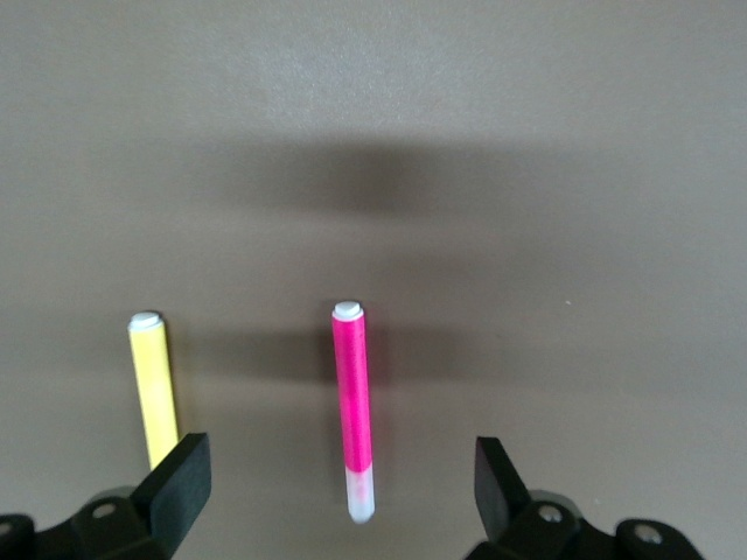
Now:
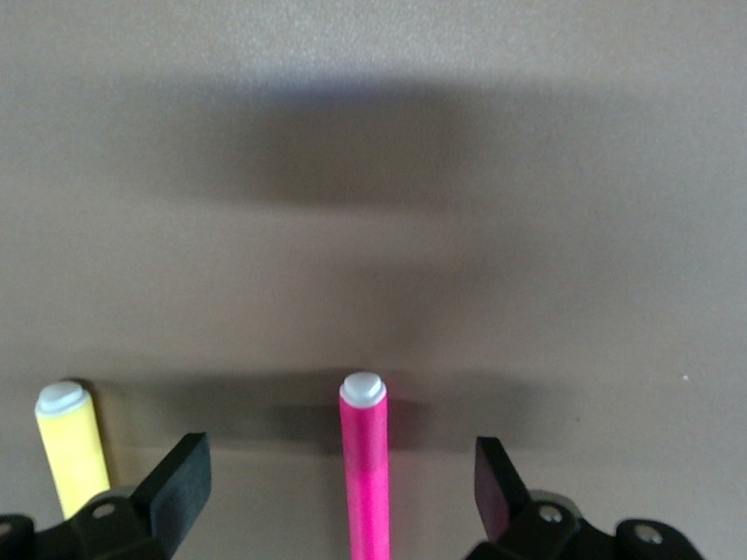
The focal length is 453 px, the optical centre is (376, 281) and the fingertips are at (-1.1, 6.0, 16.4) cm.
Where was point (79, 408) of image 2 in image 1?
[156, 329]
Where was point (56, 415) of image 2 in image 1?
[141, 331]
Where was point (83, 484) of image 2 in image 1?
[157, 403]
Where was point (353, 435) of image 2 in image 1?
[342, 347]
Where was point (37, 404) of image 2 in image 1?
[129, 324]
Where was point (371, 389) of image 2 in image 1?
[353, 309]
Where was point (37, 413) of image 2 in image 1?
[129, 329]
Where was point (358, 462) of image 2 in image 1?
[346, 370]
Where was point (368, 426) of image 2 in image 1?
[351, 338]
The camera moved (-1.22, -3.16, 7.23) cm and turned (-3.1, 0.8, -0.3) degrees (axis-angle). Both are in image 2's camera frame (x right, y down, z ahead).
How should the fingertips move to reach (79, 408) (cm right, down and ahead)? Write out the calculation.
Match in image 1: (156, 329)
Lens distortion: small
Without the rotation = (156, 329) rotated by (3.1, -0.8, 0.3) degrees = (149, 303)
Parallax in y = 303 − 408 = -105 px
Pixels from centre = 303 − 281 = 22 px
Depth = (focal length × move down − pixels from centre × move ahead) ÷ parallax = (453 × (-3.16) − 22 × 7.23) ÷ (-105) = (-1431.48 − 159.06) ÷ (-105) = -1590.54 ÷ (-105) = 15.1 cm
Right of the camera = (x − centre x) × depth ÷ focal length = (79 − 376) × 15.1 ÷ 453 = -9.9 cm
Down from the camera = (y − centre y) × depth ÷ focal length = (408 − 281) × 15.1 ÷ 453 = 4.2 cm
Offset = (right, down, depth) − fingertips = (-9.9, 4.2, 15.1) − (-1.1, 6.0, 16.4) = (-8.8, -1.8, -1.3) cm
Between the fingers? no
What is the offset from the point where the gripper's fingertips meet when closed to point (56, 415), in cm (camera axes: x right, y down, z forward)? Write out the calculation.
Match in image 1: (141, 331)
Lens distortion: small
Without the rotation = (141, 331) rotated by (3.1, -0.8, 0.3) degrees = (134, 305)
Parallax in y = 305 − 415 = -110 px
Pixels from centre = 305 − 281 = 24 px
Depth = (focal length × move down − pixels from centre × move ahead) ÷ parallax = (453 × (-3.16) − 24 × 7.23) ÷ (-110) = (-1431.48 − 173.52) ÷ (-110) = -1605 ÷ (-110) = 14.6 cm
Right of the camera ≈ -10.5 cm
Down from the camera ≈ 4.4 cm
Offset = (right, down, depth) − fingertips = (-10.5, 4.4, 14.6) − (-1.1, 6.0, 16.4) = (-9.4, -1.6, -1.8) cm
Between the fingers? no
